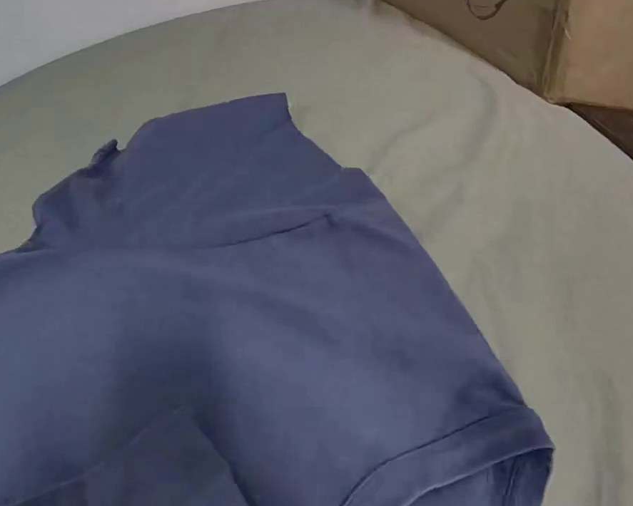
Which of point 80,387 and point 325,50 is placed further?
point 325,50

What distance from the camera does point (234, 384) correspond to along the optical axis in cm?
16.9

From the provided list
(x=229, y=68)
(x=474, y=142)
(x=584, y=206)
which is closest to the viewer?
(x=584, y=206)

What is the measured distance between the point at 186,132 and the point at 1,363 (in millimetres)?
224

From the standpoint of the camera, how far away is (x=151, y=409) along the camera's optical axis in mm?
164

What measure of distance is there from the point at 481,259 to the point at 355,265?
0.237 ft

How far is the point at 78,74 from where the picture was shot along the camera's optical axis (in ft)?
1.81

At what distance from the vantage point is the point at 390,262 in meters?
0.21

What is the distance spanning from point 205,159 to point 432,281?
0.601 ft

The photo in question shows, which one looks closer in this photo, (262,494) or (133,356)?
(262,494)

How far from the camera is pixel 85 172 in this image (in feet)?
0.97

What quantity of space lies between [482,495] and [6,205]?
0.41 m

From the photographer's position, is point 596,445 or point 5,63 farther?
point 5,63

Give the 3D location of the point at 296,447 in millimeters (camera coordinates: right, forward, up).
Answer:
(-7, 149, -77)

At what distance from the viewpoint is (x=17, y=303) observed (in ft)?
0.68

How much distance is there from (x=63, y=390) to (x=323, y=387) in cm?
13.3

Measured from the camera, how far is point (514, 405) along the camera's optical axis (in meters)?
0.15

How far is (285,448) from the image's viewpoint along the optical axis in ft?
0.49

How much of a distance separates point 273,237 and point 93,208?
0.14m

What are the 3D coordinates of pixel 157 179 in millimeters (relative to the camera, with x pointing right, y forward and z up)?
(-111, 278, 57)

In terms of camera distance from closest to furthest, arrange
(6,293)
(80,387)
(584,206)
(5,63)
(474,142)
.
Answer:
(80,387)
(6,293)
(584,206)
(474,142)
(5,63)

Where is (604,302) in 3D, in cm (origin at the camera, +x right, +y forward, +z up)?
(16.6, 19.9, -1.7)

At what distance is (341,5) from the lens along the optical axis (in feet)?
2.23
